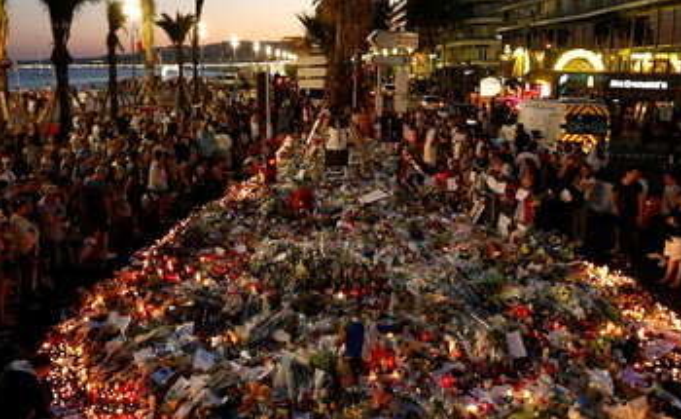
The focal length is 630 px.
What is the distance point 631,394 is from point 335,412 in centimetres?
346

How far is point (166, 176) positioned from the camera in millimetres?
15792

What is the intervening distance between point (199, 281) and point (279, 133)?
1917cm

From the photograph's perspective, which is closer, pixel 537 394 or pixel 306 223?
pixel 537 394

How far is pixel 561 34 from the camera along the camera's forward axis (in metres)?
75.3

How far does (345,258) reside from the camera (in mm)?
9667

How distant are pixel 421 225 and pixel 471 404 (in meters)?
5.45

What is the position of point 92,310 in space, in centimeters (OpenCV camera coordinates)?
(-370, 152, 932)

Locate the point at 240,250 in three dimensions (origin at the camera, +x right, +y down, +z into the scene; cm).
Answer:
(-174, 72, 1086)

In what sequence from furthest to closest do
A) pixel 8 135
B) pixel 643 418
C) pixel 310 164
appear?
pixel 8 135 → pixel 310 164 → pixel 643 418

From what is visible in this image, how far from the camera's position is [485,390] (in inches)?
279

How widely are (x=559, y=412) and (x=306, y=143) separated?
17173mm

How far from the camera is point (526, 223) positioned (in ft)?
38.5

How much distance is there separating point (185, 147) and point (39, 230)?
27.3 ft

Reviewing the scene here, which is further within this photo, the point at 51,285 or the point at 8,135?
the point at 8,135

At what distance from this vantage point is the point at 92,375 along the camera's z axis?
7.54 meters

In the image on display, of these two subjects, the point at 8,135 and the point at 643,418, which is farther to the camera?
the point at 8,135

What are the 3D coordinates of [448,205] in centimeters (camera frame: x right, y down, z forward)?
(247, -8, 1427)

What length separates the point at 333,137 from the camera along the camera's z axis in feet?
55.1

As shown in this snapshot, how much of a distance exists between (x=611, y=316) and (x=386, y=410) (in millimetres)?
4211

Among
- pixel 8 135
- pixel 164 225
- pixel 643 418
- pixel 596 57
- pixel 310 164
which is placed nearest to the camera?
pixel 643 418

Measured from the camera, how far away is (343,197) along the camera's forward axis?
13.6 metres

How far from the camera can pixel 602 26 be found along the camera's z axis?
64689mm
